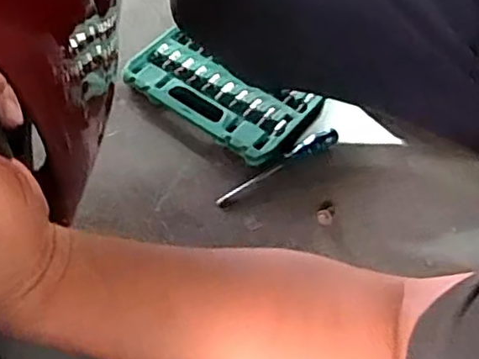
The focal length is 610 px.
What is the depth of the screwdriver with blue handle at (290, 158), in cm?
77.0
